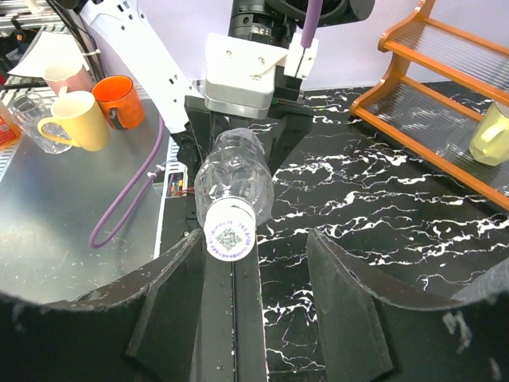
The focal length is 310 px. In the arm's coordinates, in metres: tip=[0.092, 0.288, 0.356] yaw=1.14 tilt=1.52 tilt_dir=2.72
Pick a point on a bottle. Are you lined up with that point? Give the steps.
Bottle: at (234, 187)
Where the gripper would land if lowered vertically: (263, 362)
Gap right in the image: about -0.015 m
Gap up in the image: about 0.054 m
Image right, in the arm's axes = (cos(yaw), sin(yaw)) = (cos(1.14), sin(1.14)) = (0.418, 0.909)
Image up, in the arm's axes = (-sin(yaw), cos(yaw)) = (-0.909, 0.418)
Move = gap right * image right + gap up * image up = -0.015 * (0.418, 0.909) + 0.054 * (-0.909, 0.418) = (-0.055, 0.009) m
Target = tip + move = (0.092, 0.288) + (-0.055, 0.009) = (0.037, 0.297) m
Length of the move = sqrt((-0.055)^2 + 0.009^2) = 0.056 m
Lined up (within 0.02 m)? 0.056 >= 0.02, so no
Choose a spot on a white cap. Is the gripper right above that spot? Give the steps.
White cap: at (231, 219)
Where the gripper would land if lowered vertically: (263, 362)
Gap right in the image: about -0.014 m
Gap up in the image: about 0.022 m
Image right, in the arm's axes = (cos(yaw), sin(yaw)) = (cos(1.14), sin(1.14)) = (0.418, 0.909)
Image up, in the arm's axes = (-sin(yaw), cos(yaw)) = (-0.909, 0.418)
Move = gap right * image right + gap up * image up = -0.014 * (0.418, 0.909) + 0.022 * (-0.909, 0.418) = (-0.026, -0.004) m
Target = tip + move = (0.092, 0.288) + (-0.026, -0.004) = (0.066, 0.284) m
Length of the move = sqrt((-0.026)^2 + (-0.004)^2) = 0.026 m
Lined up (within 0.02 m)? 0.026 >= 0.02, so no
